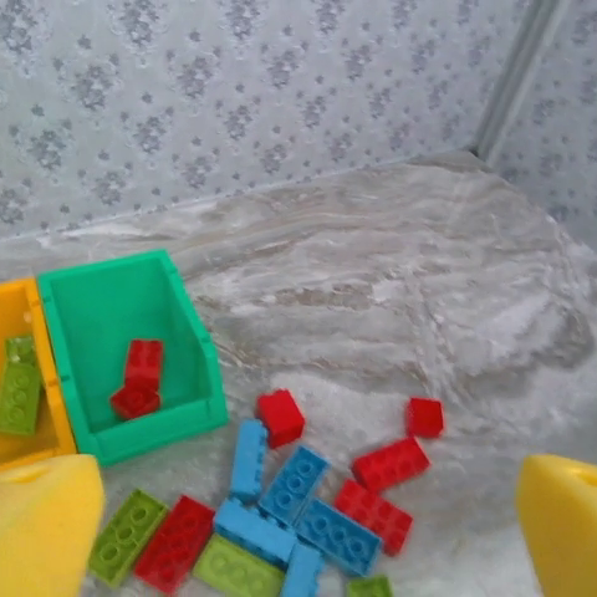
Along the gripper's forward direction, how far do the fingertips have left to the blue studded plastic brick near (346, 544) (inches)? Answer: About 7.6 inches, forward only.
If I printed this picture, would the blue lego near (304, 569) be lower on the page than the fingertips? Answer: Yes.
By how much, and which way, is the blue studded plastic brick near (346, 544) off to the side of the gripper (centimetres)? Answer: Roughly 3.2 centimetres to the right for the blue studded plastic brick near (346, 544).
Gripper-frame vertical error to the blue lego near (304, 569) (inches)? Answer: For the arm to point straight at the blue lego near (304, 569), its up/down shift in the gripper's frame is 10.1 inches down.
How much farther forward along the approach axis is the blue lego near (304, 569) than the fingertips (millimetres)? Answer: Roughly 164 millimetres.
